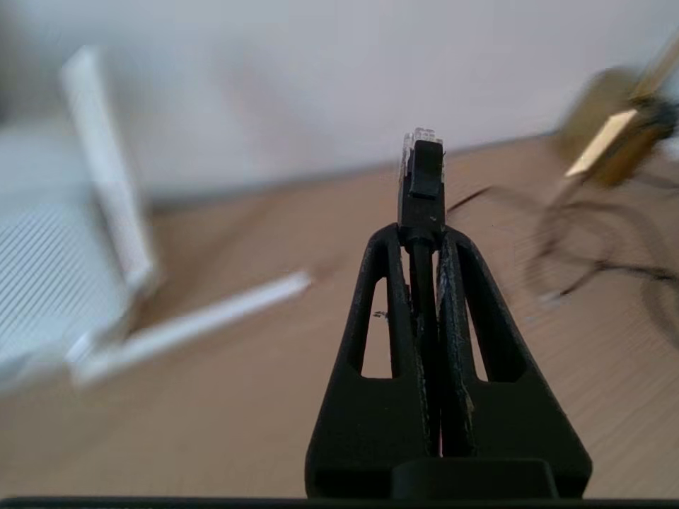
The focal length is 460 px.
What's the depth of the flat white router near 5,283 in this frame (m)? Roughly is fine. 0.33 m.
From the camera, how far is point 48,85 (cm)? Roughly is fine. 29 cm.
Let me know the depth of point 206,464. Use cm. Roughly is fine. 32 cm.
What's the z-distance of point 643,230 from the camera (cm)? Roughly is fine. 55 cm.
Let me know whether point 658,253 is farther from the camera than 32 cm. Yes.
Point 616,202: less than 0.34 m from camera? No.
